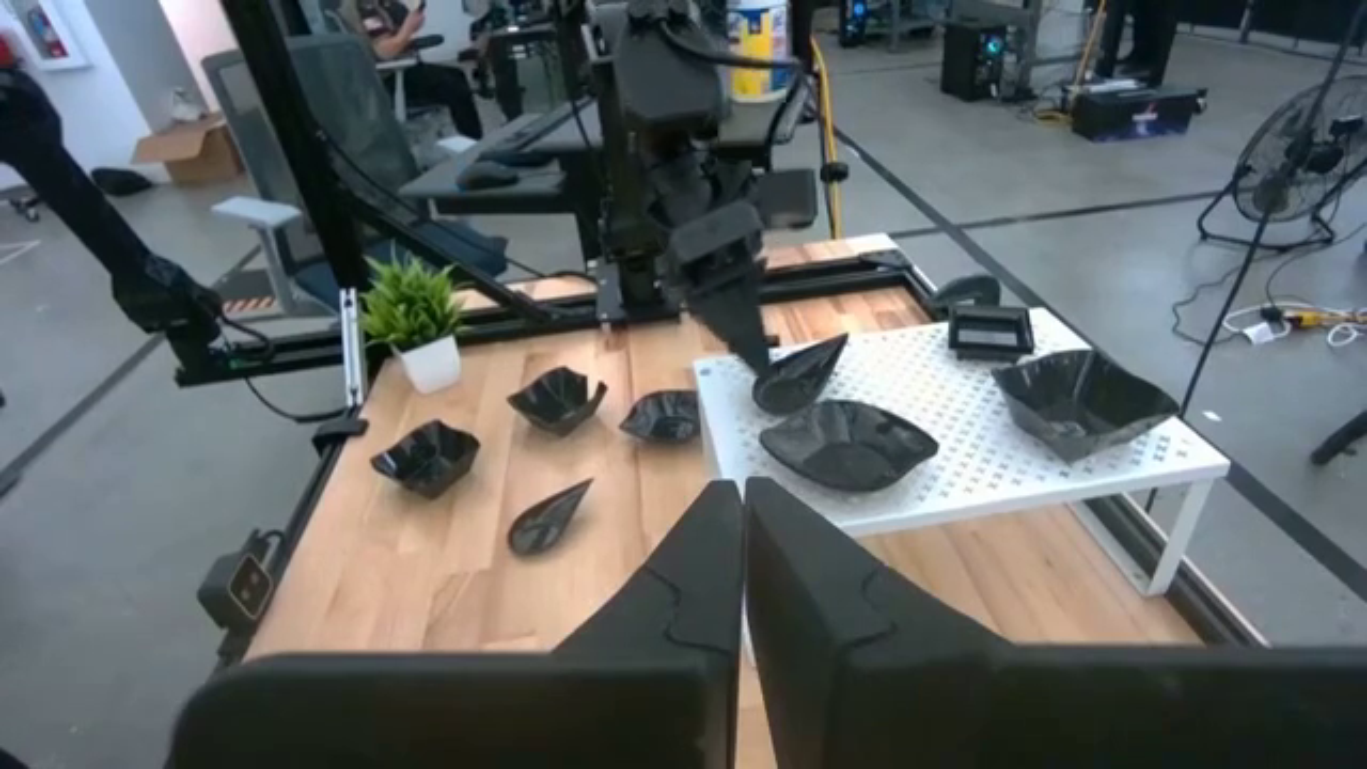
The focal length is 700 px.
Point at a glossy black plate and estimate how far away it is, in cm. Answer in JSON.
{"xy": [846, 445], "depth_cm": 44.4}
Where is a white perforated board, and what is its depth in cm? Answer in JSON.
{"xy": [994, 473], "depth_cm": 45.0}
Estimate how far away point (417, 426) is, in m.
0.79
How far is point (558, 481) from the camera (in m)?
0.69
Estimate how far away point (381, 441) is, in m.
0.77
